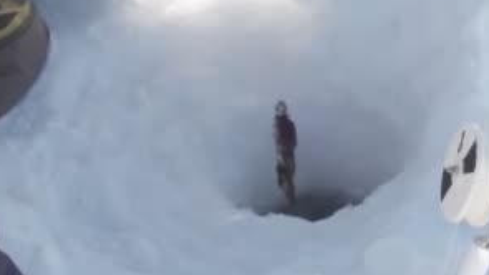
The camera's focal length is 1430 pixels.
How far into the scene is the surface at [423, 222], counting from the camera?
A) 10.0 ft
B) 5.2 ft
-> B
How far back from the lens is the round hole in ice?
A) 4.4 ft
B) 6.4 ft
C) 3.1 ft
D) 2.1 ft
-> B
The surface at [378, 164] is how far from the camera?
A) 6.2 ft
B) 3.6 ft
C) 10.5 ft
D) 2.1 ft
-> A
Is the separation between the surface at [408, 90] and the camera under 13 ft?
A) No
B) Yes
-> B
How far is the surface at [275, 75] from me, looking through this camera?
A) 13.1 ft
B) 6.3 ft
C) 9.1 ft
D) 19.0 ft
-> B
